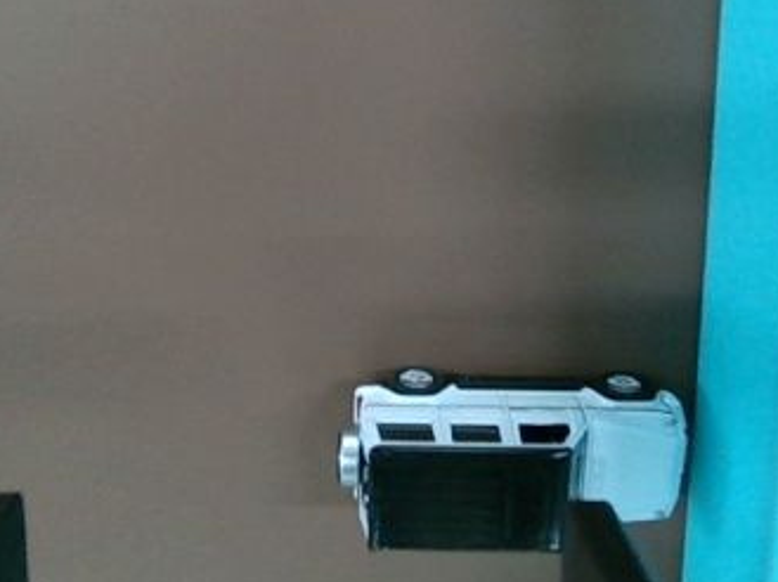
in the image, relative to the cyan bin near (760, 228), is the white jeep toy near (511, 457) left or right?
Left.
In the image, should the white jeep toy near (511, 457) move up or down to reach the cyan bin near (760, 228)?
Up.
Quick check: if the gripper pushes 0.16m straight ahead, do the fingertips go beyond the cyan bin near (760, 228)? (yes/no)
Yes.
